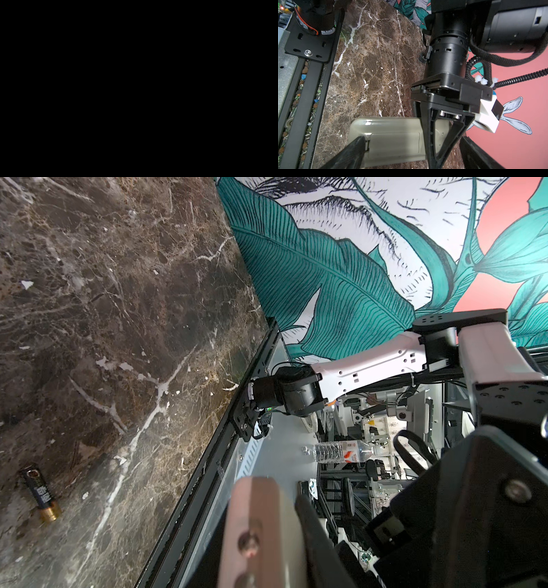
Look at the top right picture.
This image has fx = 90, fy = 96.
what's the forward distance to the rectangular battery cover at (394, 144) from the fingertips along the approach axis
approx. 0.5 cm
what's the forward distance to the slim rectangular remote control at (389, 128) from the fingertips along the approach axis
approx. 1.3 cm
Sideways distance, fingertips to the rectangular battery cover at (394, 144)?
left: 1.8 cm
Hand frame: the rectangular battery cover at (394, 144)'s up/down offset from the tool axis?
down: 1.2 cm
